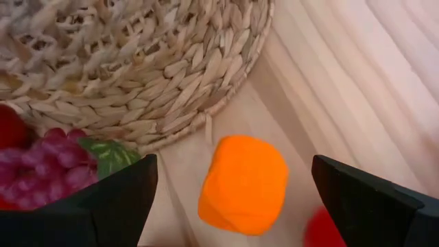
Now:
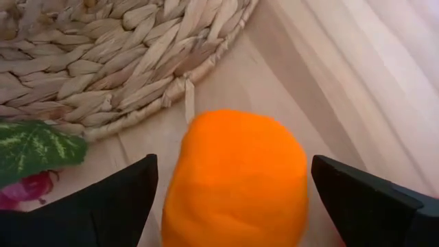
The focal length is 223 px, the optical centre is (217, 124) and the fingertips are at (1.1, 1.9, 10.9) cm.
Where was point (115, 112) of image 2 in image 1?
[158, 134]
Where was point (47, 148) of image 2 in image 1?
[122, 159]
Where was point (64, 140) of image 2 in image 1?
[129, 153]
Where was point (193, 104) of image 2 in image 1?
[210, 130]
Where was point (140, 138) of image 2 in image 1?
[174, 152]
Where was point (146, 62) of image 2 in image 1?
[179, 101]
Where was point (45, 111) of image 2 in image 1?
[112, 133]
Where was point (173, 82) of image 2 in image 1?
[197, 115]
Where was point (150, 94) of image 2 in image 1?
[182, 123]
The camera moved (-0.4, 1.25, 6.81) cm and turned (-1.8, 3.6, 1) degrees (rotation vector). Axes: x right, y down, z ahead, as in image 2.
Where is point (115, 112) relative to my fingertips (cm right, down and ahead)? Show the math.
Match in image 1: (158, 134)
Lens distortion: small
Without the rotation = (158, 134) rotated by (1.8, -3.6, -1) degrees = (143, 128)
Shift in x = 143 - 115 = 28 px
Pixels from centre = 143 - 217 = -74 px
Depth = (focal length × move right - pixels from centre × move ahead) / shift = (223 × (-0.4) - (-74) × 6.81) / 28 = (-89.2 - (-503.94)) / 28 = 414.74 / 28 = 14.8 cm
Right of the camera = (x - centre x) × depth / focal length = (115 - 217) × 14.8 / 223 = -6.8 cm
Down from the camera = (y - centre y) × depth / focal length = (112 - 124) × 14.8 / 223 = -0.8 cm
From the fingertips = (right, down, depth) - fingertips = (-6.8, -0.8, 14.8) - (1.1, 1.9, 10.9) = (-7.9, -2.7, 3.9) cm
Between the fingers? no
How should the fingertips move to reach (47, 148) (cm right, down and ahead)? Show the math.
Match in image 1: (122, 159)
Lens distortion: small
Without the rotation = (122, 159) rotated by (1.8, -3.6, -1) degrees = (106, 155)
Shift in x = 106 - 47 = 59 px
Pixels from centre = 106 - 217 = -111 px
Depth = (focal length × move right - pixels from centre × move ahead) / shift = (223 × (-0.4) - (-111) × 6.81) / 59 = (-89.2 - (-755.91)) / 59 = 666.71 / 59 = 11.3 cm
Right of the camera = (x - centre x) × depth / focal length = (47 - 217) × 11.3 / 223 = -8.6 cm
Down from the camera = (y - centre y) × depth / focal length = (148 - 124) × 11.3 / 223 = 1.2 cm
From the fingertips = (right, down, depth) - fingertips = (-8.6, 1.2, 11.3) - (1.1, 1.9, 10.9) = (-9.7, -0.7, 0.4) cm
Between the fingers? no
